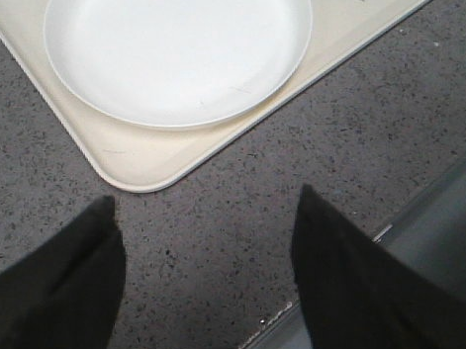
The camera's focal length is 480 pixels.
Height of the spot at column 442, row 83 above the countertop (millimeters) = 0
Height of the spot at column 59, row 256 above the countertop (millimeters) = 185
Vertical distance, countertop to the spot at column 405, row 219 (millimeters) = 0
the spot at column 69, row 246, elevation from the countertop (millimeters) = 182
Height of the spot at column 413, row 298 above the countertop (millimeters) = 190
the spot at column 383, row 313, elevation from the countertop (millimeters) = 190
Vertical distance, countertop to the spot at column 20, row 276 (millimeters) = 190
